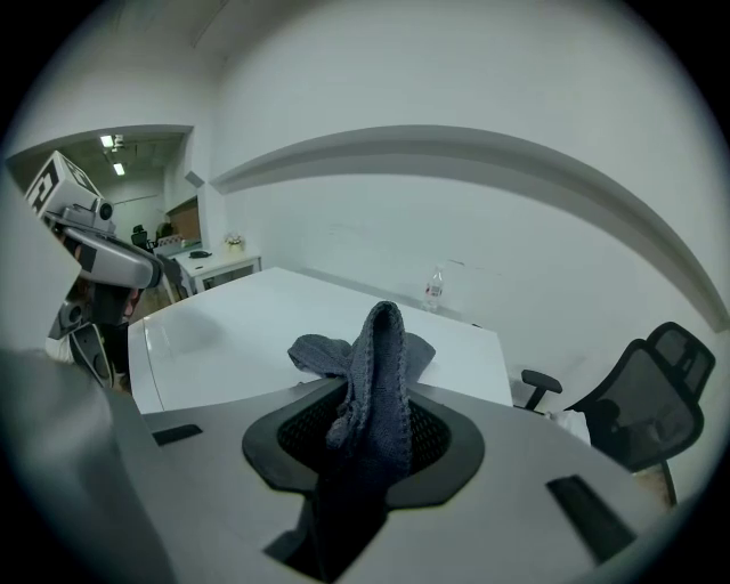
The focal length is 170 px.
From point (258, 261), how far is point (220, 387) (centimeters)? Number only.
Answer:
153.6
What distance is point (526, 282) from the camera at (centimeters)? Number only.
Answer:
58.7
Measure how far point (526, 282) and point (243, 215) are from each other. In centimeters, please. Number only.
Answer:
205.1
Taking depth into account, what's the distance between point (469, 202) and point (305, 192) (centimeters)? Number only.
Answer:
89.8
Of point (469, 202) and point (220, 387), which sits deeper in the scene?
Answer:
point (469, 202)
Point (311, 203) is how far from the camera (centimeters)? Number only.
Answer:
93.5
